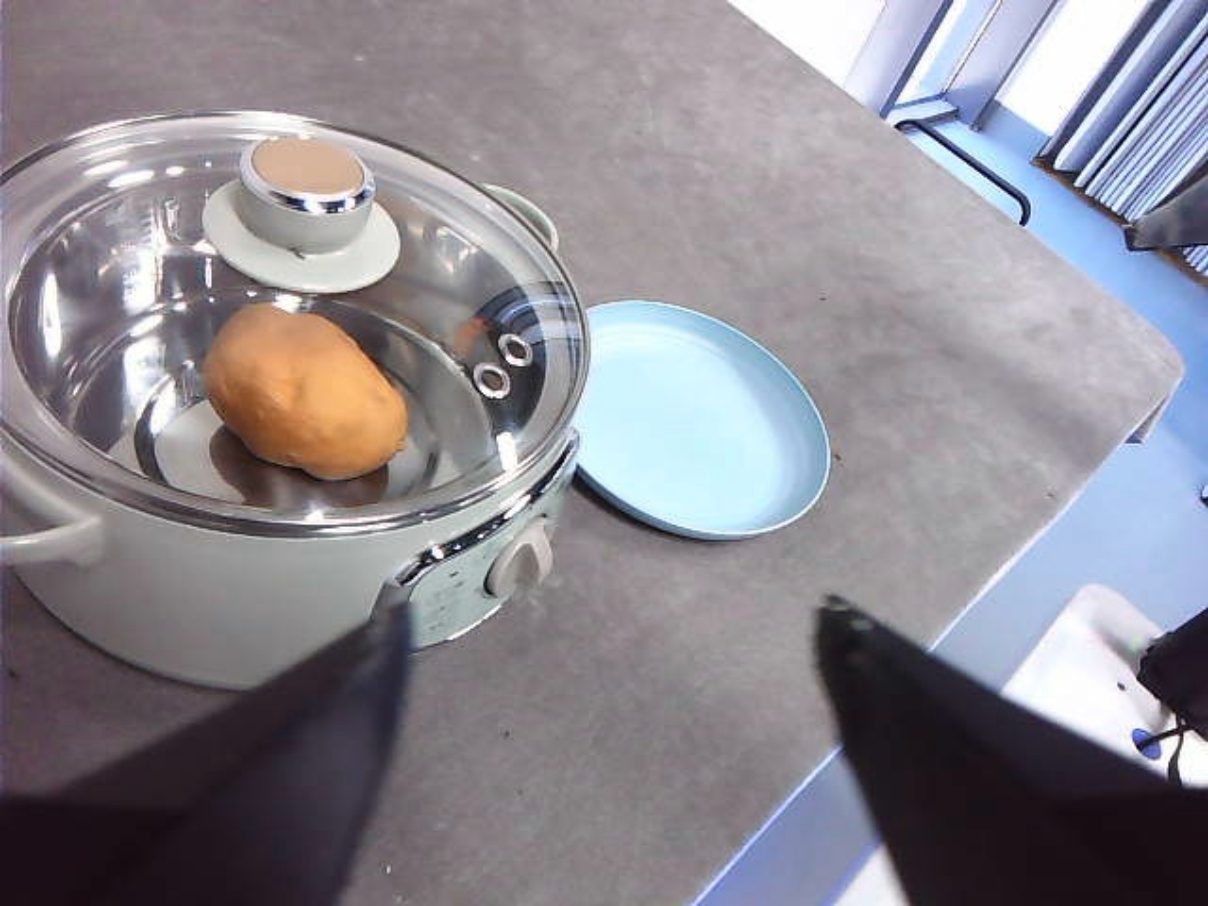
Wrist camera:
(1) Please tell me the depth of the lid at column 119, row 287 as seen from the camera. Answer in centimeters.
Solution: 37.5 cm.
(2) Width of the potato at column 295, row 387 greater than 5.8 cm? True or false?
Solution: True.
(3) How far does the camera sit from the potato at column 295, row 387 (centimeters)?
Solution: 35.7 cm.
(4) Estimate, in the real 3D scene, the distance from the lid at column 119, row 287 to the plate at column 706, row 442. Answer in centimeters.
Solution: 34.0 cm.
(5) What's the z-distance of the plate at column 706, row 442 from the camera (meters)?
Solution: 0.564 m.
